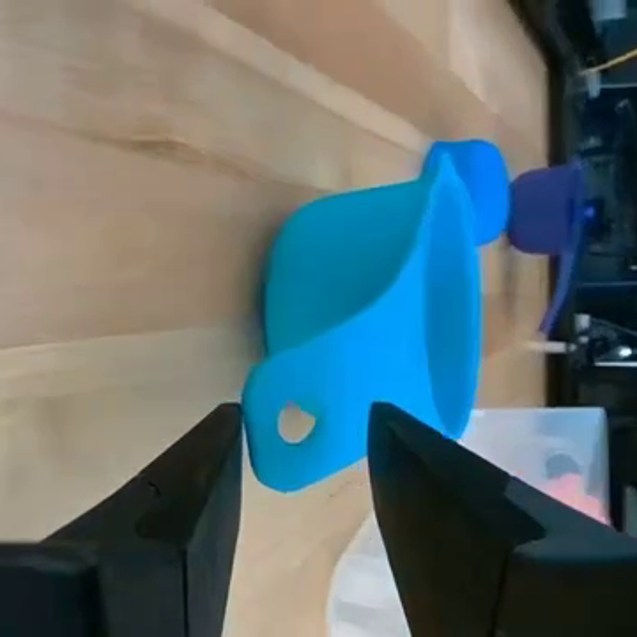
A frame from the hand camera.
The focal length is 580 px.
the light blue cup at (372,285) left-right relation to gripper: Right
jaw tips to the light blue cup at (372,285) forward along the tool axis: 0.049 metres
